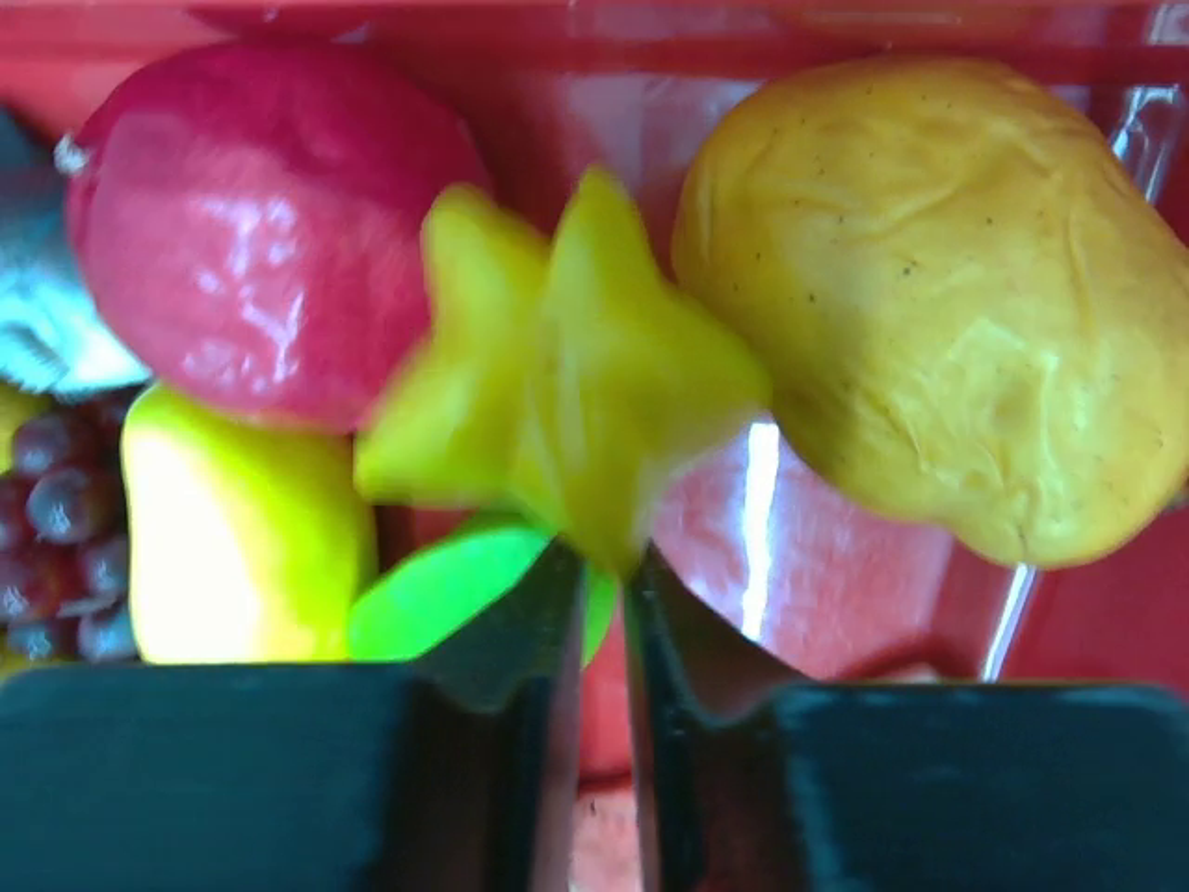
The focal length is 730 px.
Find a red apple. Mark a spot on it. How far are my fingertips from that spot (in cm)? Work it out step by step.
Where the fingertips would meet: at (602, 545), depth ≈ 14.9 cm
Red apple: at (257, 181), depth ≈ 11.0 cm
Forward = object depth − fingertip depth = 11.0 − 14.9 = -3.9 cm
Right of the fingertips ≈ -5.2 cm
Down from the fingertips ≈ -6.0 cm
Straight-line distance = √(forward² + right² + down²) = √((-3.9)² + (-5.2)² + (-6.0)²) = 8.8 cm
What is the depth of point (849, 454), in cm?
11.2
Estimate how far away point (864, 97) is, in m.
0.100
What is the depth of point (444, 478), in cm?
11.1
